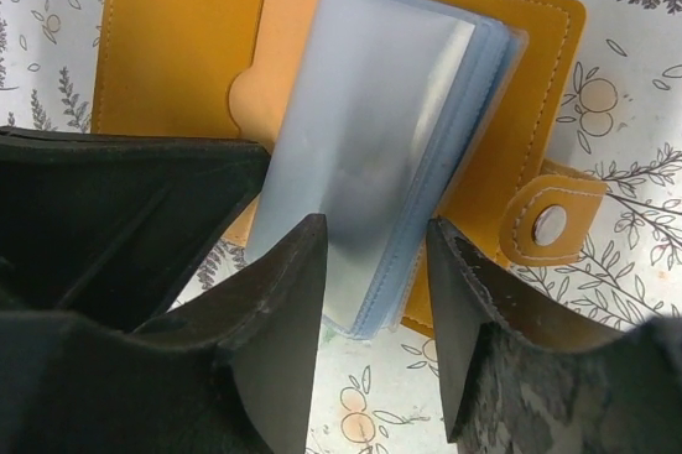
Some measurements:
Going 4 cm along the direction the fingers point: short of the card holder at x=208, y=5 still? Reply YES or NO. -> YES
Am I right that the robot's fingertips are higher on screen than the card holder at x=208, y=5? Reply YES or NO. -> NO
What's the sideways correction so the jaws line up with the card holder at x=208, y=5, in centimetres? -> 5.6 cm left
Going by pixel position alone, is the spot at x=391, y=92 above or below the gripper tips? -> above
